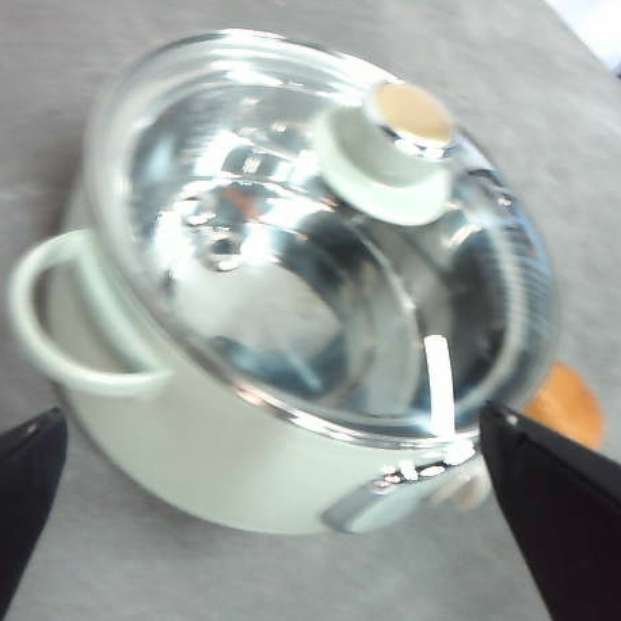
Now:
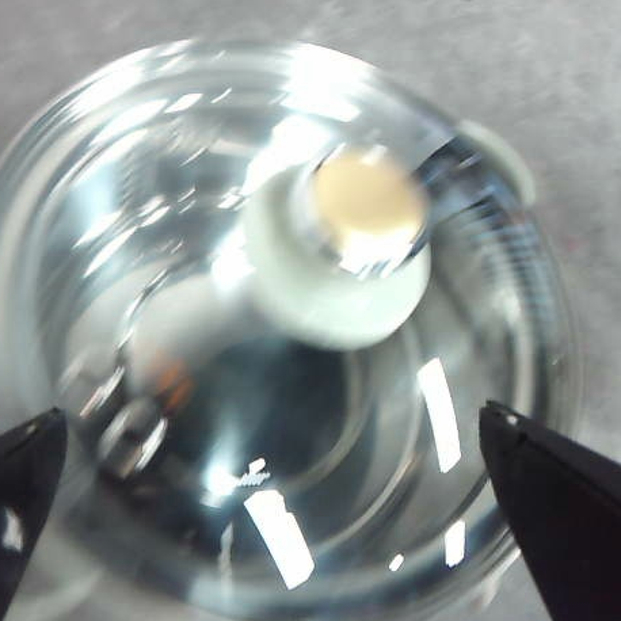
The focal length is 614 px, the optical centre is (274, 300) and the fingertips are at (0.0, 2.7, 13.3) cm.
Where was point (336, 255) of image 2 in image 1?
[395, 135]
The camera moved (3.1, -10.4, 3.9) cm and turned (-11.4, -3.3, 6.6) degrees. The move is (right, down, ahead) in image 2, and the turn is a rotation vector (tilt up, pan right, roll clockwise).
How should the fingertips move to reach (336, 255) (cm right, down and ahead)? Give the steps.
Match in image 1: (395, 135)
Lens distortion: small
Corrected for the turn = (395, 135) rotated by (11.4, 3.3, -6.6) degrees = (414, -25)
Disparity in y = -25 - 255 = -280 px
Pixels from centre = -25 - 300 = -325 px
Depth = (focal length × move down - pixels from centre × move ahead) / disparity = (614 × (-10.4) - (-325) × 3.9) / (-280) = (-6385.6 - (-1267.5)) / (-280) = -5118.1 / (-280) = 18.3 cm
Right of the camera = (x - centre x) × depth / focal length = (336 - 274) × 18.3 / 614 = 1.8 cm
Down from the camera = (y - centre y) × depth / focal length = (255 - 300) × 18.3 / 614 = -1.3 cm
Offset = (right, down, depth) - fingertips = (1.8, -1.3, 18.3) - (0.0, 2.7, 13.3) = (1.8, -4.0, 5.0) cm
Between the fingers? no
